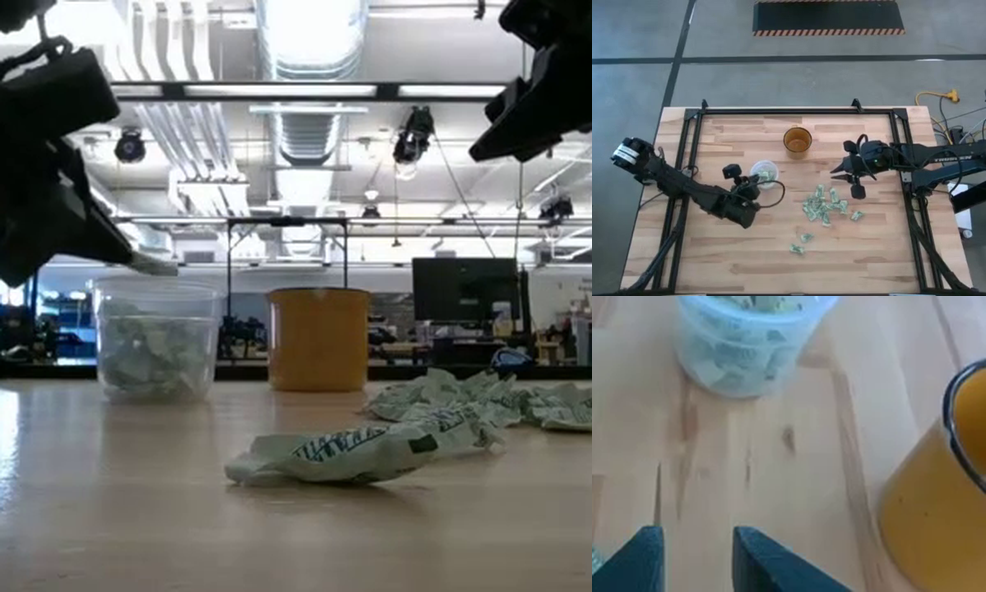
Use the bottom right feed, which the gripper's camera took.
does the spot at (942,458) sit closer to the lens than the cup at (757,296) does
yes
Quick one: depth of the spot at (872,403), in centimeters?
approx. 40.4cm
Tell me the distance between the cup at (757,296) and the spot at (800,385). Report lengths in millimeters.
approx. 74mm
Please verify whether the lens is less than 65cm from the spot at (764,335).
yes
